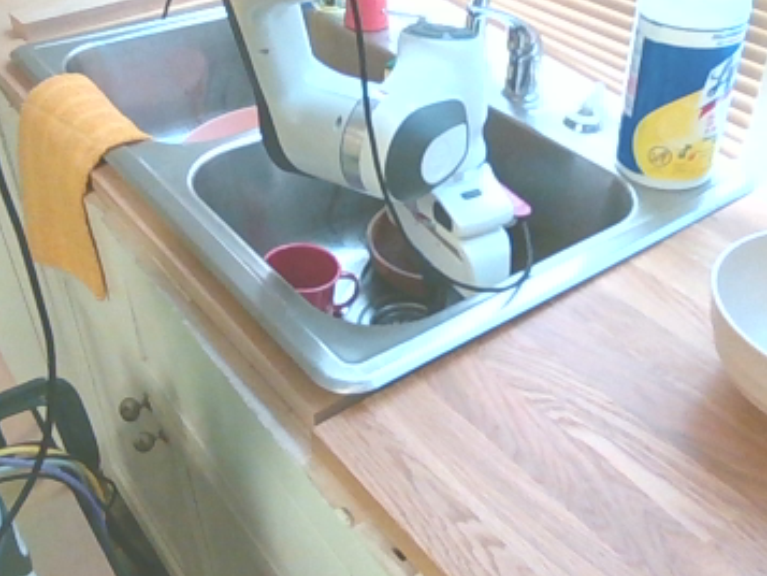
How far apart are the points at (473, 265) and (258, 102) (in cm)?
24.4
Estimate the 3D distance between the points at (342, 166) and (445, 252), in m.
0.18
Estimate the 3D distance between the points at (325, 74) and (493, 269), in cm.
23.7
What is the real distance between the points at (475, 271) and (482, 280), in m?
0.01
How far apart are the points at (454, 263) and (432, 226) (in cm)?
5.1
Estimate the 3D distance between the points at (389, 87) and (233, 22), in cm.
13.8
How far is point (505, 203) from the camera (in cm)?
79.3
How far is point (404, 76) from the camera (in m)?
0.71
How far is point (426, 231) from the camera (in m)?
0.88
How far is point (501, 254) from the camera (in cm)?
79.8
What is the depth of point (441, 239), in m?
0.85
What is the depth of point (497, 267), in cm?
80.1
